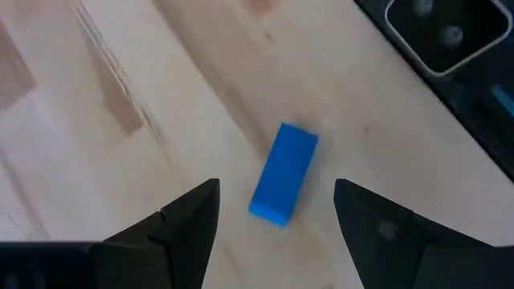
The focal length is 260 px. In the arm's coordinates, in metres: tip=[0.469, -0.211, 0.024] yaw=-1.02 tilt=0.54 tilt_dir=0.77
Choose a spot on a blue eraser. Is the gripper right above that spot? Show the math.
Blue eraser: pixel (283, 173)
Where the gripper would land: (284, 192)
Gap right in the image ≈ -0.001 m
Gap up in the image ≈ 0.010 m
Image right, in the arm's axes = (cos(yaw), sin(yaw)) = (cos(-1.02), sin(-1.02)) = (0.523, -0.852)
Image up, in the arm's axes = (-sin(yaw), cos(yaw)) = (0.852, 0.523)
Move = gap right × image right + gap up × image up = -0.001 × (0.523, -0.852) + 0.010 × (0.852, 0.523) = (0.008, 0.006) m
Goal = tip + move = (0.469, -0.211) + (0.008, 0.006) = (0.477, -0.205) m
Distance to move = √(0.008² + 0.006²) = 0.010 m
Lined up (within 0.02 m)? 0.010 < 0.02, so yes
